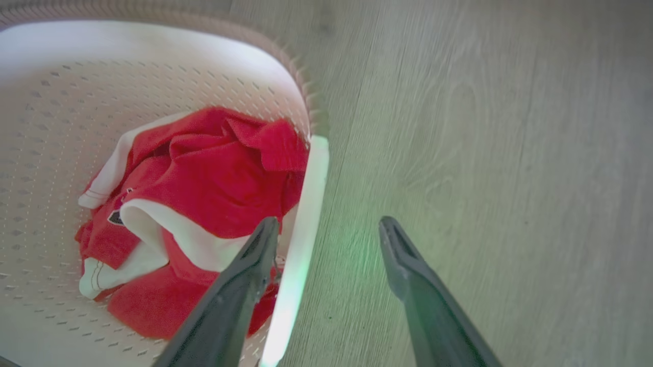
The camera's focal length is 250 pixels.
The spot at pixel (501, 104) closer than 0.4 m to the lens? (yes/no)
yes

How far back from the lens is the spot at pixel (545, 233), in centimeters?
25.8 cm

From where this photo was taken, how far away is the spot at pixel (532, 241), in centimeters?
25.9 cm

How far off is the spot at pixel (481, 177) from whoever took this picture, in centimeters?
27.2 cm

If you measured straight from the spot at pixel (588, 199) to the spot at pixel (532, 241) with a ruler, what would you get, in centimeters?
7.6 cm

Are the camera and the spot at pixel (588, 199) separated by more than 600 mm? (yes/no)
no

